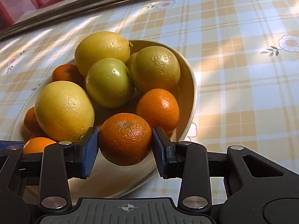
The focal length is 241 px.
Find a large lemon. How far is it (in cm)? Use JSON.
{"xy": [64, 110], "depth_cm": 19.7}
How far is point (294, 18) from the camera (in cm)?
23.4
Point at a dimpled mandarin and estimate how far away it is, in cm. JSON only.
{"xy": [125, 138], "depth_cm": 12.9}
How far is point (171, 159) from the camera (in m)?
0.098
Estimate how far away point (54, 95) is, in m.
0.205
